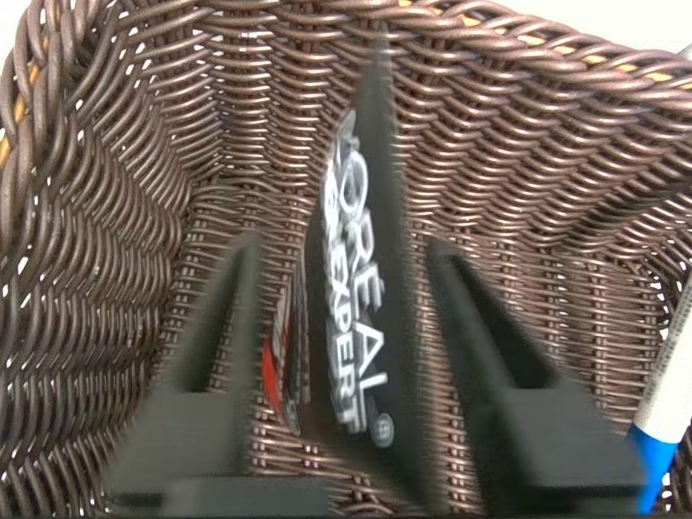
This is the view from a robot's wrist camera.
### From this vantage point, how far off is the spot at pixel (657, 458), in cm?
about 19.1 centimeters

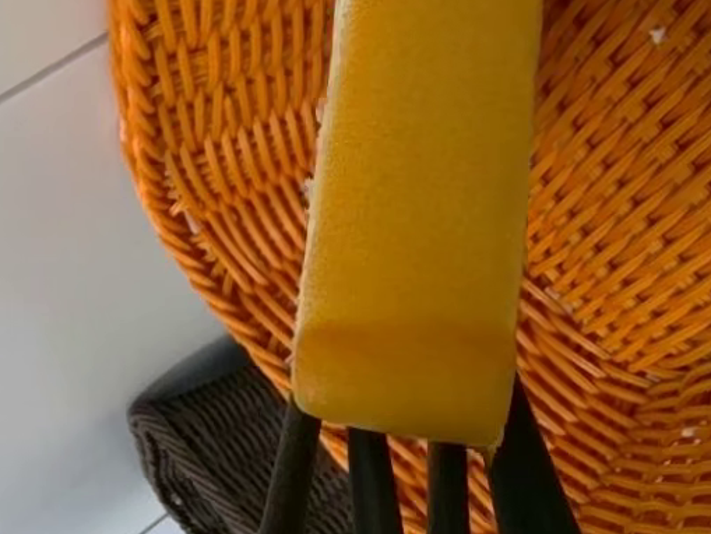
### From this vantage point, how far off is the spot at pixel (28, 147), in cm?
about 24.4 centimeters

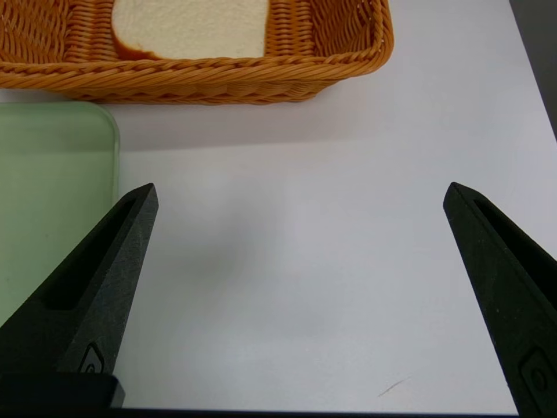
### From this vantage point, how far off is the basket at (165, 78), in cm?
about 24.3 centimeters

